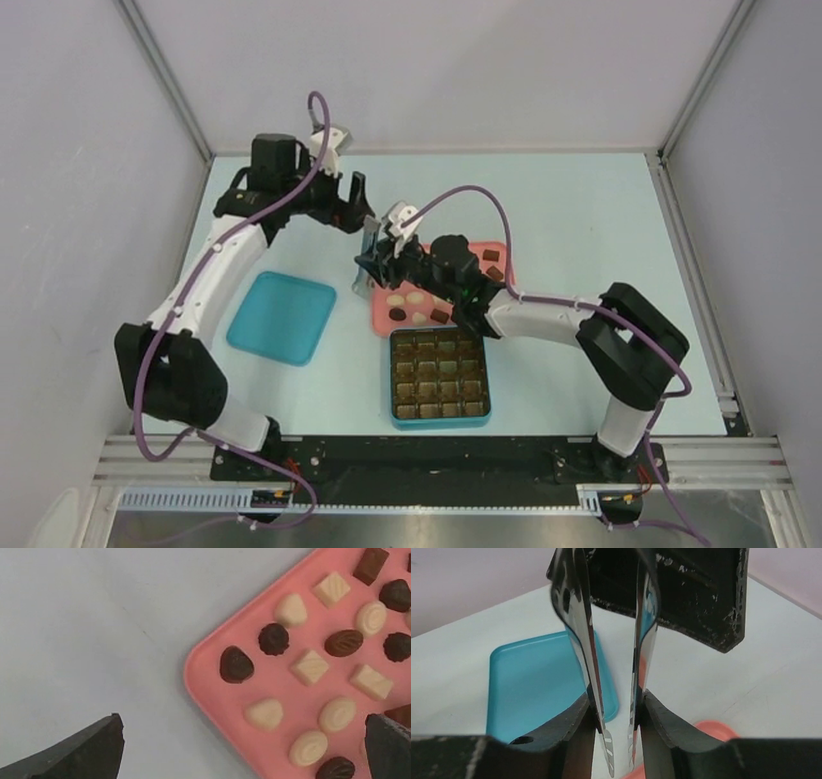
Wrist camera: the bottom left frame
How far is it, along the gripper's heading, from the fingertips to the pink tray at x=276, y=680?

About 16 centimetres along the axis.

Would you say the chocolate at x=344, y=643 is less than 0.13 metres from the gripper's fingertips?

nope

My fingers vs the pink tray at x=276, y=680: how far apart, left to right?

From here, 3 centimetres to the right.

